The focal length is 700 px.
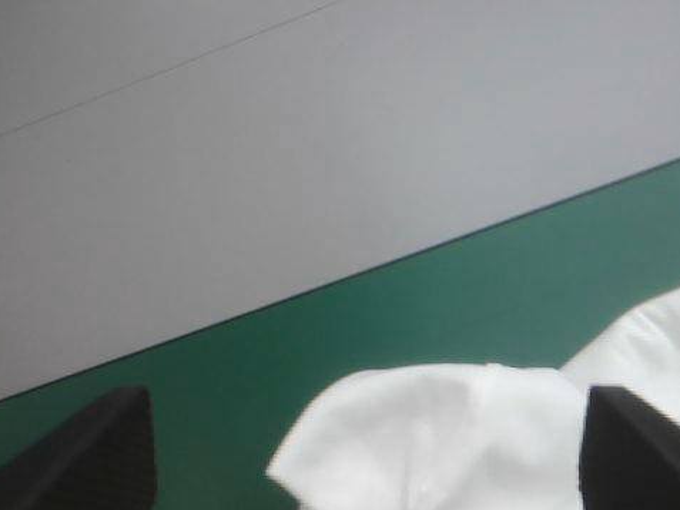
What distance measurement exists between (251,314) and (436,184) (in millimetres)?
134

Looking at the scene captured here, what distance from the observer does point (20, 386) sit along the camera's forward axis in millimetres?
430

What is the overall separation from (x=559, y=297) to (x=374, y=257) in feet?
0.352

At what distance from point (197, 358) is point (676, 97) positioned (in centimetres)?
31.3

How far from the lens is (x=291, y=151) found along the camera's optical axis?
0.477 metres

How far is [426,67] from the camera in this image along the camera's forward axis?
0.484 meters

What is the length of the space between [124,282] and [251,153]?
12.1cm

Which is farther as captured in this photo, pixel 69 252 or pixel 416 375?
pixel 69 252

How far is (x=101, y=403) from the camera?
0.109 meters

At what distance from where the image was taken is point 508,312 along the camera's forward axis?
13.77 inches

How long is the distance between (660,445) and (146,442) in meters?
0.078

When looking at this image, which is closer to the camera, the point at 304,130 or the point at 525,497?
the point at 525,497

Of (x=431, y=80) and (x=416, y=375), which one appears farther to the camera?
(x=431, y=80)

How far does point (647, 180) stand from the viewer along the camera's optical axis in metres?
0.373

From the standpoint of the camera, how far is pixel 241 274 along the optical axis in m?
0.428

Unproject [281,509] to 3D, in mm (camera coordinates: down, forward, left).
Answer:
(117, 328, 27)

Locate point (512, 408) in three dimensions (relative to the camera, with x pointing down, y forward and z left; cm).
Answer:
(6.7, 30.8, -7.6)

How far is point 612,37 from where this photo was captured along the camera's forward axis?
449 millimetres

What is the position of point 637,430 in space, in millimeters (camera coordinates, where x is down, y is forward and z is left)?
(24, 97, -41)

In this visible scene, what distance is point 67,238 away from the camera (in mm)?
495

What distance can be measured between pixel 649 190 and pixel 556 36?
0.149 m
